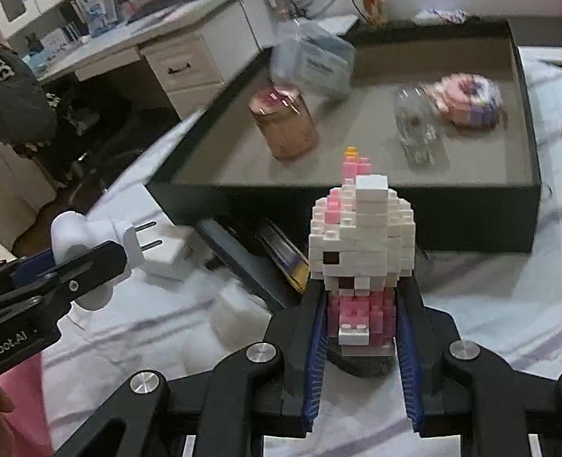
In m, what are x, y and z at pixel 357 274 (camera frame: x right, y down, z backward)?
(0.019, 0.012, -0.094)

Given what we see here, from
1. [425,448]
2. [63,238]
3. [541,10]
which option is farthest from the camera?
[541,10]

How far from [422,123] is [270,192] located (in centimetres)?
12.4

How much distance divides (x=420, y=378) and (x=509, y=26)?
0.341 meters

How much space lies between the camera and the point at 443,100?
276mm

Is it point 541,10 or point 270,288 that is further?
point 541,10

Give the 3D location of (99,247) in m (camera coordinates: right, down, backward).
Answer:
(-0.097, 0.012, -0.187)

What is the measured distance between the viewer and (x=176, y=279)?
11.40 inches

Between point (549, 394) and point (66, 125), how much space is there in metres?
2.020

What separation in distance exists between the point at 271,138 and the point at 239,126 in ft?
0.264

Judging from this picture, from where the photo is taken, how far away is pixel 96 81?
1748mm

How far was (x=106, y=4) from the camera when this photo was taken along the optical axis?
5.923 feet

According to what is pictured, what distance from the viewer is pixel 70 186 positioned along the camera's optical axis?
7.513 feet

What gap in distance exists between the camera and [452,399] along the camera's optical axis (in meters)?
0.065

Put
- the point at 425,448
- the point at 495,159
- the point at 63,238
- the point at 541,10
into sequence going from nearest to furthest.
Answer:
1. the point at 425,448
2. the point at 63,238
3. the point at 495,159
4. the point at 541,10

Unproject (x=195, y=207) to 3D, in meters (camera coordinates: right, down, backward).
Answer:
(-0.065, -0.015, -0.287)

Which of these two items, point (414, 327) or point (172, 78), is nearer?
point (414, 327)

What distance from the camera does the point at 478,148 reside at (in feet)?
0.852

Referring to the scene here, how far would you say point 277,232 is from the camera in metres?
0.230

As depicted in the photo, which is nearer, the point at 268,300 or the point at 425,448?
the point at 425,448

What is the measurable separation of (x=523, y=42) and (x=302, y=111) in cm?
98.9

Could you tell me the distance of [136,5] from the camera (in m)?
1.704

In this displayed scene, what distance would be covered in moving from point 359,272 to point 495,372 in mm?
42
